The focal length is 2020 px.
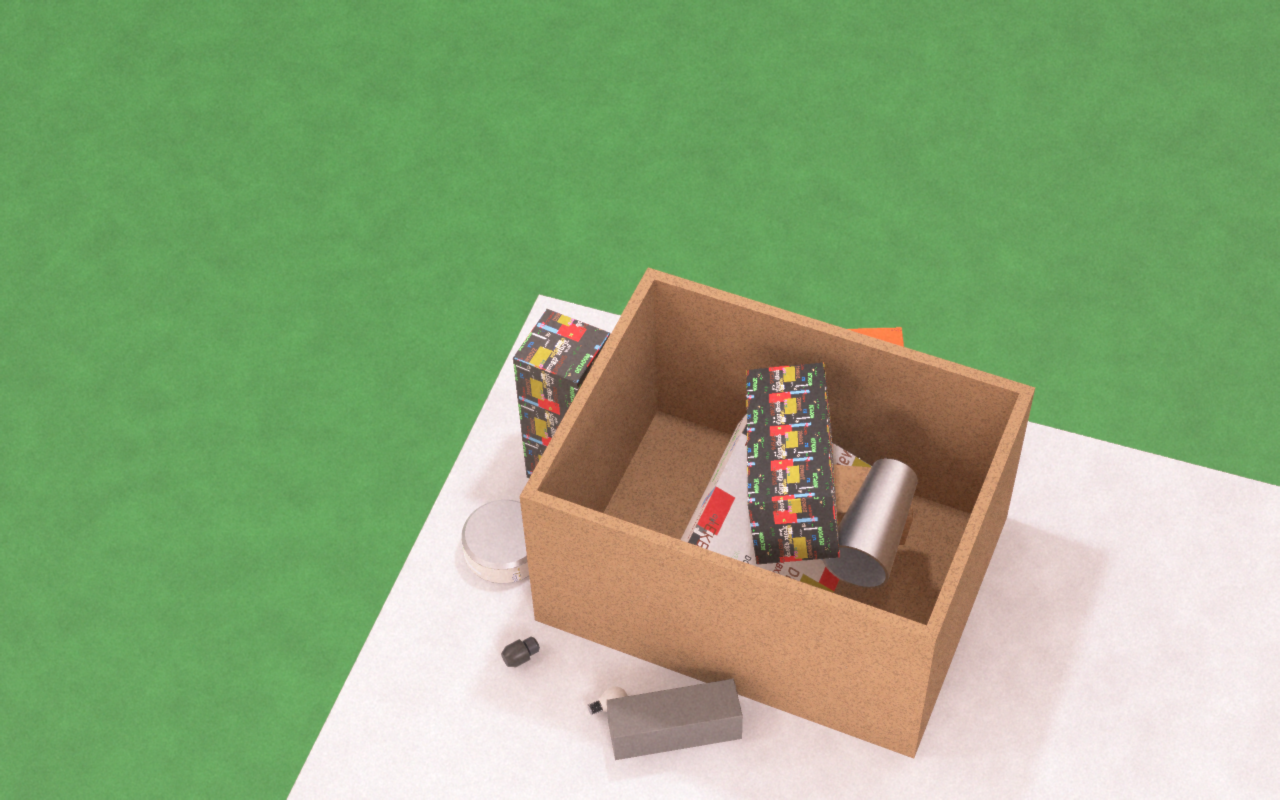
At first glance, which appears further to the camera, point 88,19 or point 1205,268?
point 88,19

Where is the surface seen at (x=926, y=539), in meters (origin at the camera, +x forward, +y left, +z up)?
(2.075, -0.294, -0.143)

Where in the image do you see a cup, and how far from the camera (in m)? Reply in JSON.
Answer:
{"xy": [874, 525], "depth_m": 1.882}

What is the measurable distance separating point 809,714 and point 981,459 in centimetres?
30.9

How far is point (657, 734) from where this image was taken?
1907 mm

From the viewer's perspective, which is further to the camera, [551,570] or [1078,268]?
[1078,268]

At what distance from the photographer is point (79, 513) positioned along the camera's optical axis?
316.0 cm

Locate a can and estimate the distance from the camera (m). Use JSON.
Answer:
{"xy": [496, 542], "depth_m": 2.047}

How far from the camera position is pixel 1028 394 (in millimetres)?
1913

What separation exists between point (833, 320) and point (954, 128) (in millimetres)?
504

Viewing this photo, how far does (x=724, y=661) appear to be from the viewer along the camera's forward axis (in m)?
1.94

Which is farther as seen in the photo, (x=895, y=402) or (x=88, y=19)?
(x=88, y=19)

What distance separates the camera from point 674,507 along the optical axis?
210.6 centimetres

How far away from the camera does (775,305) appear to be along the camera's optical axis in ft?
11.10

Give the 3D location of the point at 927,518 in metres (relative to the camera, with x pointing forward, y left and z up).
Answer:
(2.091, -0.297, -0.123)

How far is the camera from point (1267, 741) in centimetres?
193.1

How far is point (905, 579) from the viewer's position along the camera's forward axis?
2046 millimetres

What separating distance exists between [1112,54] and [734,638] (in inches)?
85.65

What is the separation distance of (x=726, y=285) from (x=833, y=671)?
1611 millimetres
